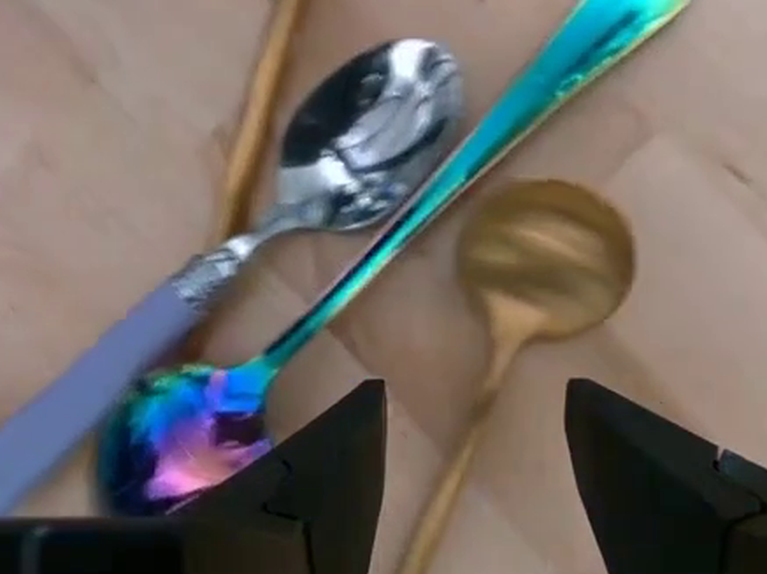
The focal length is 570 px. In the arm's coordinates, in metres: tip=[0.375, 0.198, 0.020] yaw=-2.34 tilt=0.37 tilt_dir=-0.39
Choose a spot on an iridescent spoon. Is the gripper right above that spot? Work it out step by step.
Iridescent spoon: at (183, 437)
Going straight down, the gripper lands at: (492, 377)
Offset right in the image ≈ -0.068 m
Offset up in the image ≈ -0.013 m
Image right, in the arm's axes = (cos(yaw), sin(yaw)) = (cos(-2.34), sin(-2.34)) = (-0.696, -0.718)
Image up, in the arm's axes = (-sin(yaw), cos(yaw)) = (0.718, -0.696)
Move = offset right * image right + offset up * image up = -0.068 * (-0.696, -0.718) + (-0.013) * (0.718, -0.696) = (0.038, 0.058) m
New position = tip + move = (0.375, 0.198) + (0.038, 0.058) = (0.413, 0.256) m
Length of the move = sqrt(0.038^2 + 0.058^2) = 0.069 m
Lined up (within 0.02 m)? 0.069 >= 0.02, so no
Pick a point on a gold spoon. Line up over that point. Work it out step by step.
Gold spoon: at (546, 243)
Going straight down, the gripper lands at: (492, 377)
Offset right in the image ≈ 0.013 m
Offset up in the image ≈ 0.032 m
Image right, in the arm's axes = (cos(yaw), sin(yaw)) = (cos(-2.34), sin(-2.34)) = (-0.696, -0.718)
Image up, in the arm's axes = (-sin(yaw), cos(yaw)) = (0.718, -0.696)
Move = offset right * image right + offset up * image up = 0.013 * (-0.696, -0.718) + 0.032 * (0.718, -0.696) = (0.014, -0.032) m
New position = tip + move = (0.375, 0.198) + (0.014, -0.032) = (0.389, 0.166) m
Length of the move = sqrt(0.014^2 + (-0.032)^2) = 0.035 m
Lined up before moving (within 0.02 m)? 0.035 >= 0.02, so no
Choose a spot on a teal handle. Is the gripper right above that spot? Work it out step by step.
Teal handle: at (623, 9)
Going straight down, the gripper lands at: (492, 377)
Offset right in the image ≈ 0.029 m
Offset up in the image ≈ 0.084 m
Image right, in the arm's axes = (cos(yaw), sin(yaw)) = (cos(-2.34), sin(-2.34)) = (-0.696, -0.718)
Image up, in the arm's axes = (-sin(yaw), cos(yaw)) = (0.718, -0.696)
Move = offset right * image right + offset up * image up = 0.029 * (-0.696, -0.718) + 0.084 * (0.718, -0.696) = (0.040, -0.079) m
New position = tip + move = (0.375, 0.198) + (0.040, -0.079) = (0.415, 0.119) m
Length of the move = sqrt(0.040^2 + (-0.079)^2) = 0.089 m
Lined up (within 0.02 m)? 0.089 >= 0.02, so no
